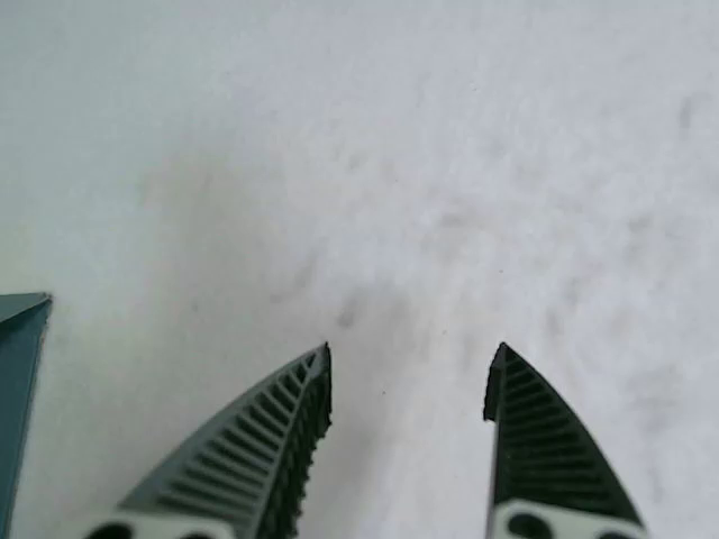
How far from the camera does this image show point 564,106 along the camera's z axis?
0.165 meters

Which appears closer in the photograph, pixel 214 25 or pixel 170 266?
pixel 170 266

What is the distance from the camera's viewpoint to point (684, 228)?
15.0 cm

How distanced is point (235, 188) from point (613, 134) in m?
0.124

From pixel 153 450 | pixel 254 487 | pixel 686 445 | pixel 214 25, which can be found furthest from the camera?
pixel 214 25

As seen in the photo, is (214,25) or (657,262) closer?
(657,262)

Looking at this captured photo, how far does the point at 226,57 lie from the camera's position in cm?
19.1

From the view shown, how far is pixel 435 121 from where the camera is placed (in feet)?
0.563

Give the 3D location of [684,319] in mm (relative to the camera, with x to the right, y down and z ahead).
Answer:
(95, 16, 145)

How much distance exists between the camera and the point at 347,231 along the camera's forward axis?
16.7cm

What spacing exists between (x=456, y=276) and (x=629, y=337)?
0.166 feet

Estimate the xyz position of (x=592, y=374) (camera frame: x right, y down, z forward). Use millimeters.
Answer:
(69, 31, 145)

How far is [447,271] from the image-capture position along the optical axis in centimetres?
15.8

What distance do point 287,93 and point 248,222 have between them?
5.0 centimetres

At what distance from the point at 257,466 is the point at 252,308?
0.082 m

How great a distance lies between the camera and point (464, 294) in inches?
6.13

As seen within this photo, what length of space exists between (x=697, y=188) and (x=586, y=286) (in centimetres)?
4.5

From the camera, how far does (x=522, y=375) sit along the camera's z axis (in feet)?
0.366

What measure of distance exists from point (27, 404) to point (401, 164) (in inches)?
5.78

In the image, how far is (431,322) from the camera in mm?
155

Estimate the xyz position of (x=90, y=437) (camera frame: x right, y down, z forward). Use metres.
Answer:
(-0.082, 0.056, 0.164)

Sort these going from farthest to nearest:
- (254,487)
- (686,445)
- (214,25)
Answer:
(214,25) → (686,445) → (254,487)

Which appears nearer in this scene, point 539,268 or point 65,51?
point 539,268
